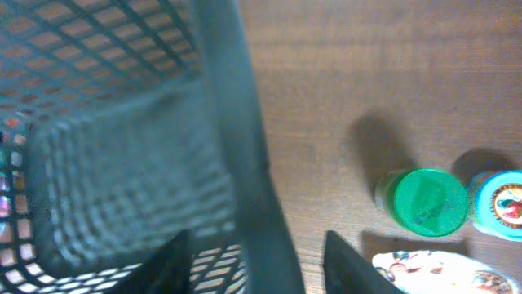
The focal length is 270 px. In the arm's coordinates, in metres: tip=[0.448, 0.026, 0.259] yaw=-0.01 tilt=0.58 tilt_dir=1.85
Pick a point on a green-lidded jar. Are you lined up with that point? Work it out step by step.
Green-lidded jar: at (421, 195)
Spot straight below the gripper: (295, 197)
Gap right in the image ≈ 0.125 m
Gap up in the image ≈ 0.009 m
Image right, in the arm's axes = (cos(yaw), sin(yaw)) = (cos(-0.01), sin(-0.01)) = (1.000, -0.010)
Image up, in the arm's axes = (-sin(yaw), cos(yaw)) = (0.010, 1.000)
Move = gap right × image right + gap up × image up = 0.125 × (1.000, -0.010) + 0.009 × (0.010, 1.000) = (0.125, 0.008) m
New position = tip + move = (0.448, 0.026) + (0.125, 0.008) = (0.573, 0.034) m
Length of the move = √(0.125² + 0.008²) = 0.125 m
Lined up (within 0.02 m)? 0.125 ≥ 0.02, so no
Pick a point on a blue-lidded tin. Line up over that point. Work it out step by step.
Blue-lidded tin: at (495, 187)
Spot straight below the gripper: (295, 197)
Gap right in the image ≈ 0.218 m
Gap up in the image ≈ 0.017 m
Image right, in the arm's axes = (cos(yaw), sin(yaw)) = (cos(-0.01), sin(-0.01)) = (1.000, -0.010)
Image up, in the arm's axes = (-sin(yaw), cos(yaw)) = (0.010, 1.000)
Move = gap right × image right + gap up × image up = 0.218 × (1.000, -0.010) + 0.017 × (0.010, 1.000) = (0.218, 0.015) m
New position = tip + move = (0.448, 0.026) + (0.218, 0.015) = (0.666, 0.041) m
Length of the move = √(0.218² + 0.015²) = 0.219 m
Lined up before moving (within 0.02 m)? 0.219 ≥ 0.02, so no
